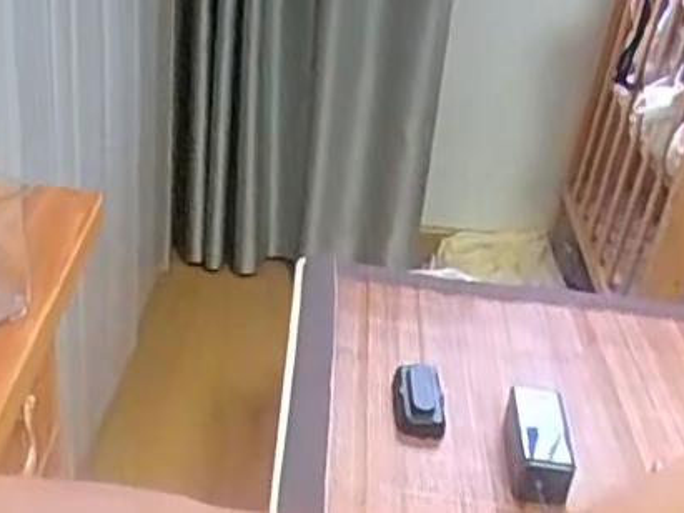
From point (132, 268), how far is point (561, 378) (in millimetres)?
782

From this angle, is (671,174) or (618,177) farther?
(618,177)

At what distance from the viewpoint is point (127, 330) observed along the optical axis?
62.19 inches

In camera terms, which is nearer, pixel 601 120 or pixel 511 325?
pixel 511 325

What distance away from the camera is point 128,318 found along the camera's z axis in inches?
62.53

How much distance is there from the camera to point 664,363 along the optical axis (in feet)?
3.774

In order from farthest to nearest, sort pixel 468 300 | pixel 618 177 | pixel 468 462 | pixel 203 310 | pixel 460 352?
pixel 203 310, pixel 618 177, pixel 468 300, pixel 460 352, pixel 468 462

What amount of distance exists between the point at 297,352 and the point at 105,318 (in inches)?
18.77

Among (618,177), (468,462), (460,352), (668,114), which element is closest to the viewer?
(468,462)

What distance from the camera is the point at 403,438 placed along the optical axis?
993 millimetres

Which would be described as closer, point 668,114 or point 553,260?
point 668,114

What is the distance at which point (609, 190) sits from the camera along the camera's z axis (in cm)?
168.6

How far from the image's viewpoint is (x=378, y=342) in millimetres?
1160

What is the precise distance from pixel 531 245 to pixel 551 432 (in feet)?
3.533

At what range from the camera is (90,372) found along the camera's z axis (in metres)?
1.523

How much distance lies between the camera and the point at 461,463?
0.970m

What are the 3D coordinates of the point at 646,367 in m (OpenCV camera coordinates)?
(0.363, 0.132, 1.143)

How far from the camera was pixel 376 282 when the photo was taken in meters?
1.279

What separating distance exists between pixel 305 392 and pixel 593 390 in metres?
0.345

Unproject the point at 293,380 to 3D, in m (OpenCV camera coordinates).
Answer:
(-0.061, 0.155, 1.181)

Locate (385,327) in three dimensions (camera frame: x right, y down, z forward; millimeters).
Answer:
(54, 89, 1184)

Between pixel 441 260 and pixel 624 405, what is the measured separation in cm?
101.6

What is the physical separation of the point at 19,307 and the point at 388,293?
0.763m
